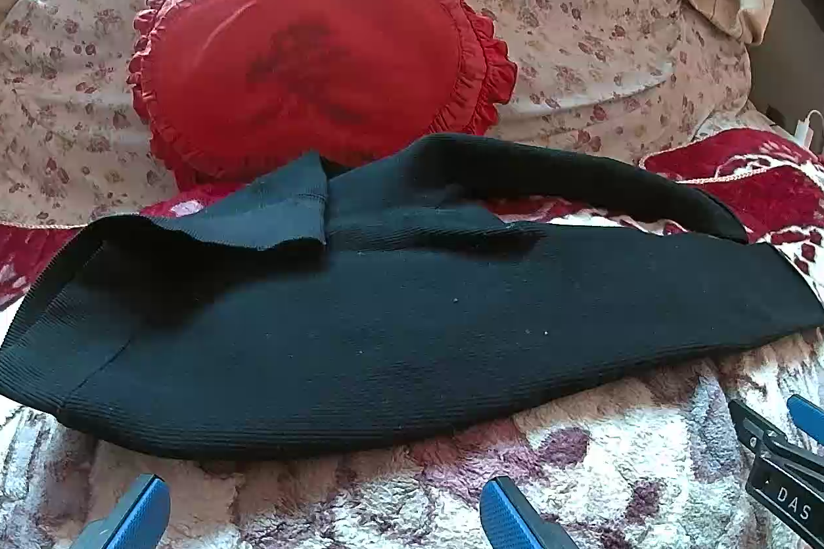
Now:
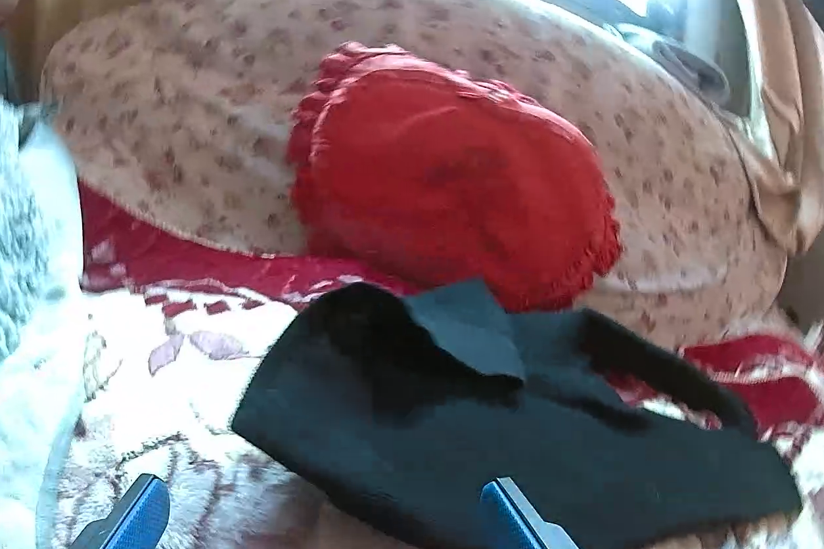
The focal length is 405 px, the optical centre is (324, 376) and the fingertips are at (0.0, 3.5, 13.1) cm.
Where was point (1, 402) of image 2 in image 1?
out of view
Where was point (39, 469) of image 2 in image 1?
out of view
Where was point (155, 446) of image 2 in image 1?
[12, 416]
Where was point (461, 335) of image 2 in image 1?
[252, 218]
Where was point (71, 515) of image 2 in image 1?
out of view
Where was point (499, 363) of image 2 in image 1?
[289, 231]
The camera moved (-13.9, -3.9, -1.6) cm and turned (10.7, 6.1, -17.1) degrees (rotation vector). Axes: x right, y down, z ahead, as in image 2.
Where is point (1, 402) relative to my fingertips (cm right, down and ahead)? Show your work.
In image 1: out of view, so can't triangulate
Depth ≈ 18.1 cm
Right of the camera ≈ -18.9 cm
Down from the camera ≈ 1.5 cm
Offset = (right, down, depth) − fingertips = (-18.9, 1.5, 18.1) − (0.0, 3.5, 13.1) = (-18.9, -2.0, 5.0) cm
If I closed now, would that point be between the fingertips? no
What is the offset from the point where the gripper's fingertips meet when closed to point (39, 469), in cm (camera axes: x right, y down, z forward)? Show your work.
In image 1: out of view, so can't triangulate
Depth ≈ 16.3 cm
Right of the camera ≈ -14.4 cm
Down from the camera ≈ 4.7 cm
Offset = (right, down, depth) − fingertips = (-14.4, 4.7, 16.3) − (0.0, 3.5, 13.1) = (-14.4, 1.2, 3.2) cm
If I closed now, would that point be between the fingertips? no
